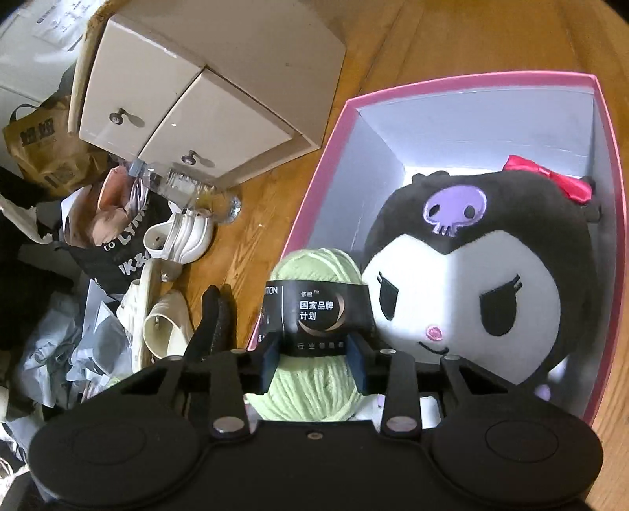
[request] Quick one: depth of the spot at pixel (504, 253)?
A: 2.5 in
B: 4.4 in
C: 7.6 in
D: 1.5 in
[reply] B
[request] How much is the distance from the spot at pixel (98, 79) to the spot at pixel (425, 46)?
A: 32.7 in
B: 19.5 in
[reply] B
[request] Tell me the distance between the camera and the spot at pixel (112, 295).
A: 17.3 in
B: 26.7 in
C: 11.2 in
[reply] B
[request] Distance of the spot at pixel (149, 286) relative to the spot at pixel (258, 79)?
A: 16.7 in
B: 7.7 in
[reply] A
